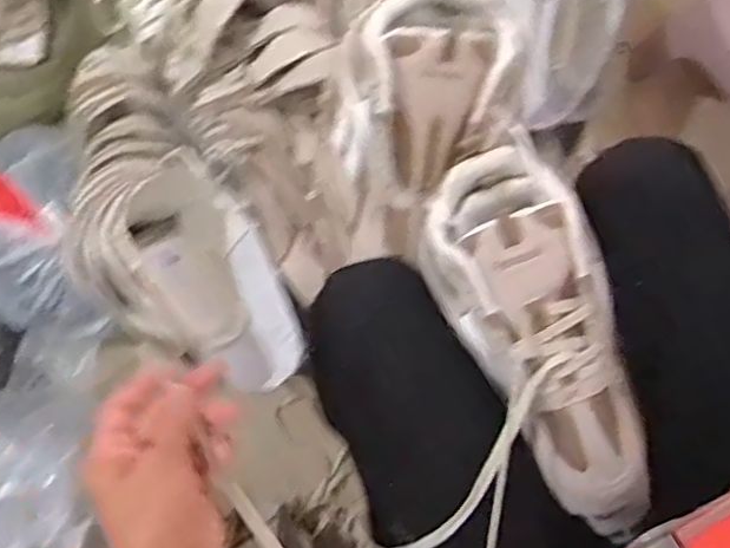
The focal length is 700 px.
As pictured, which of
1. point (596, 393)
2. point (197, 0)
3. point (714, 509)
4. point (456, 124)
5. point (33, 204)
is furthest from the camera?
point (33, 204)

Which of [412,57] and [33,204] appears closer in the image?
[412,57]

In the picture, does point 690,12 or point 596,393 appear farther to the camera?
point 690,12

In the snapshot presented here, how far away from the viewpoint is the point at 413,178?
0.54 meters

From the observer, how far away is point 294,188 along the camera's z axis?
68.6cm

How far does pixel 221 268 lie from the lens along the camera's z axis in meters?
0.74

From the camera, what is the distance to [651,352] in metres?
0.53

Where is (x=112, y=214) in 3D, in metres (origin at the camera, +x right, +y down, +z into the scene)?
(-0.238, -0.057, 0.684)

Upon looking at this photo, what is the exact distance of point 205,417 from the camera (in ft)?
1.41

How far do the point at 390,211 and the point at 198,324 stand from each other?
265 millimetres

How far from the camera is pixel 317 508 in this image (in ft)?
2.89

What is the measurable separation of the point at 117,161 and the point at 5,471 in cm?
36.2

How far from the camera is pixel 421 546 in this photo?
488 mm

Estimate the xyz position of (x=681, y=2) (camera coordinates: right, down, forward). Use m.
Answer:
(0.460, -0.394, 0.993)

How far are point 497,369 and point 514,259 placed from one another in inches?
3.19

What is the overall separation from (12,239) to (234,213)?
1.099ft

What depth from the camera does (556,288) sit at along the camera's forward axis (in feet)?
1.48

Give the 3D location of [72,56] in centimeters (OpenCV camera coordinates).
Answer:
(-39.4, -29.5, 97.8)

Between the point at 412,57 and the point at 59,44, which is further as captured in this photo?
the point at 59,44

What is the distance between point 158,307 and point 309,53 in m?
0.28

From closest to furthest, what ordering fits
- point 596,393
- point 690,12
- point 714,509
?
point 714,509
point 596,393
point 690,12

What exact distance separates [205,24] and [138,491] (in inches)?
19.90

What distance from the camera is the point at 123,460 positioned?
392 millimetres
